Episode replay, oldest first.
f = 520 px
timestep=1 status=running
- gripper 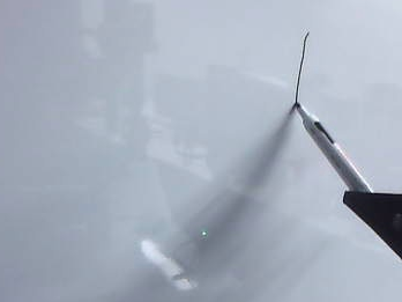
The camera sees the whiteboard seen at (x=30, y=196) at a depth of 14.4 in.
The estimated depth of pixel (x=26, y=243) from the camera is 14.6 in.
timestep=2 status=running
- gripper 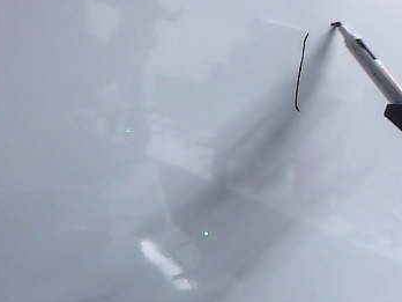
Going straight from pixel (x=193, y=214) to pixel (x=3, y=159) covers 6.2 in.
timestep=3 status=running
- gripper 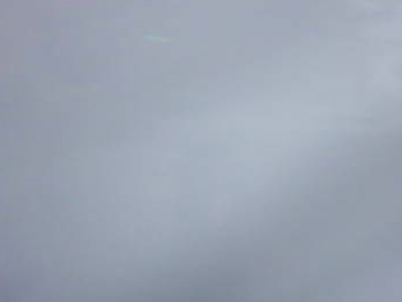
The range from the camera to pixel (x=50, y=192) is 16.2 in.
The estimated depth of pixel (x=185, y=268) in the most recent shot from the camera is 16.9 in.
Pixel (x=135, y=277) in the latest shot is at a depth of 17.1 in.
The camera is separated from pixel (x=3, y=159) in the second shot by 13.2 in.
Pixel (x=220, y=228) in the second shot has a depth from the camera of 17.8 in.
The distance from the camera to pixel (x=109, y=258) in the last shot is 16.9 in.
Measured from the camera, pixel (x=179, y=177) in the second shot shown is 16.4 in away.
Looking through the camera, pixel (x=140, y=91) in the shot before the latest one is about 15.1 in away.
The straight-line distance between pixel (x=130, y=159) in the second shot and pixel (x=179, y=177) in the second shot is 1.9 in.
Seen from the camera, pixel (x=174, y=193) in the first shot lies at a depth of 16.8 in.
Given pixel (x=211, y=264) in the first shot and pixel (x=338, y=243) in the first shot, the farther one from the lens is pixel (x=338, y=243) in the first shot.
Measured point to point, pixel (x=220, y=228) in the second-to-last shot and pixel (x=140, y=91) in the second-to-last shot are 5.6 in apart.
